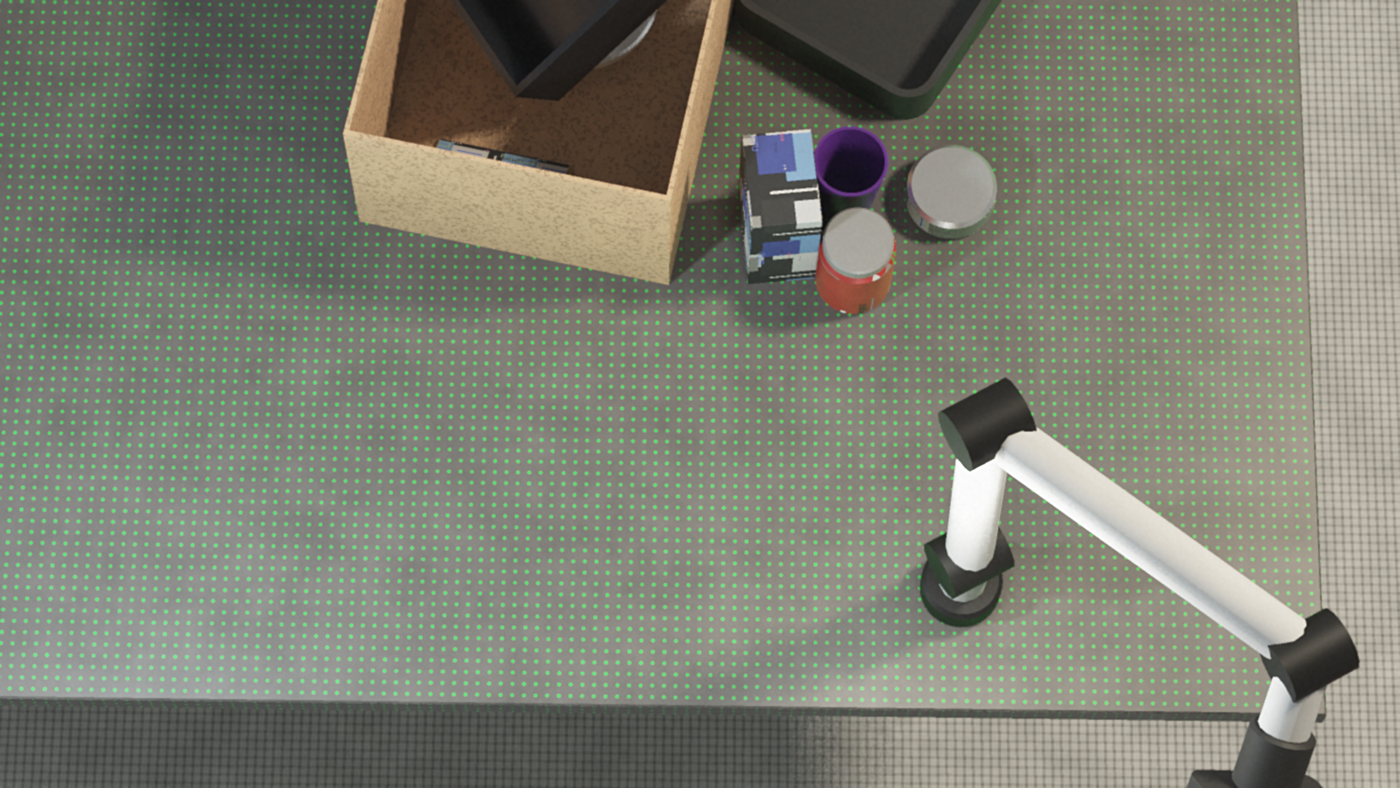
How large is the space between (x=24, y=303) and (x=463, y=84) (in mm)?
466

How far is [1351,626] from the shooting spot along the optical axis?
468.4 cm

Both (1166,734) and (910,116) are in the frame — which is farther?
(1166,734)

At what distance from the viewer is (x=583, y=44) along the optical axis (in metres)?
3.71

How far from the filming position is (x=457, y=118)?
12.653ft

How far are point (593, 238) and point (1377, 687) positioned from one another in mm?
1367

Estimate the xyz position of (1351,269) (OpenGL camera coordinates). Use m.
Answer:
(0.779, 0.149, -4.823)

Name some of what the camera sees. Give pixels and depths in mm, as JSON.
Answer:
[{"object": "can", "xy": [950, 191], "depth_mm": 3805}, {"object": "cup", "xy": [849, 169], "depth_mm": 3825}]

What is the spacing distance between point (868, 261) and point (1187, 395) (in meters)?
0.34

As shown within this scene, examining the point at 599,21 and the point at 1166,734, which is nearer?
the point at 599,21

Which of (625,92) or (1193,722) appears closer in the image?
(625,92)

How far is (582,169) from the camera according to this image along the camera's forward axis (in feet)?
12.60

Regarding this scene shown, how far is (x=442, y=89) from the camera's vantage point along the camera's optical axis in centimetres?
386.6

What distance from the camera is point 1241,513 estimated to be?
374.6 centimetres

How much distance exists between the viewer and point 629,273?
12.476ft

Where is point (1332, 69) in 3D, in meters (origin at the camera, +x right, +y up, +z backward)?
(0.769, 0.394, -4.905)

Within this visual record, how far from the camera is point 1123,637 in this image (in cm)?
370.7

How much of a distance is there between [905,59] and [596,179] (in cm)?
32.2
